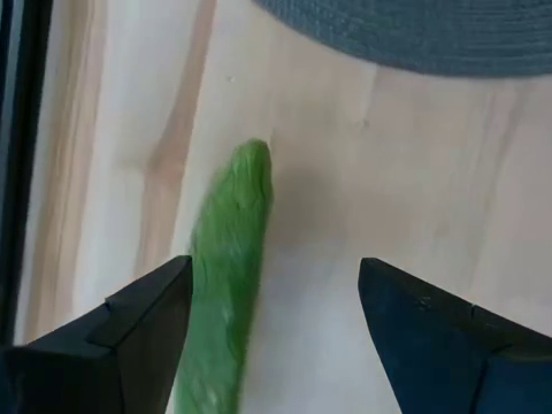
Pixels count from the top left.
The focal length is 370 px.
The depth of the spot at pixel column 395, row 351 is 88mm.
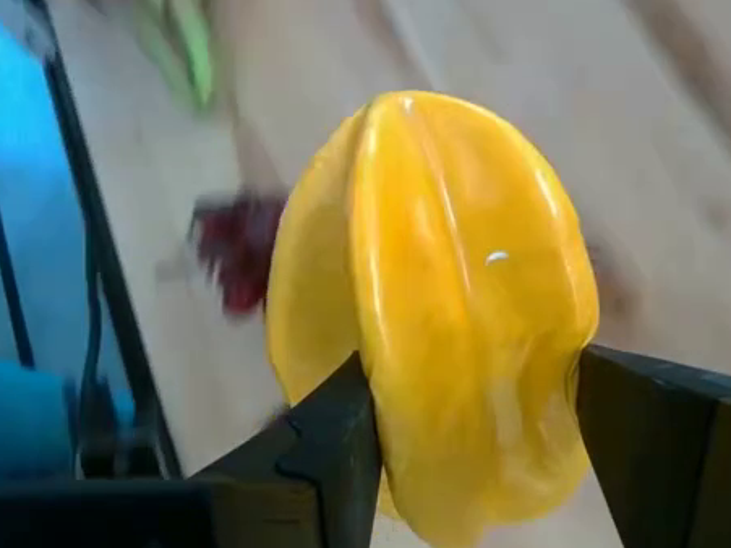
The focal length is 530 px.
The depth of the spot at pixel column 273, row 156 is 298mm.
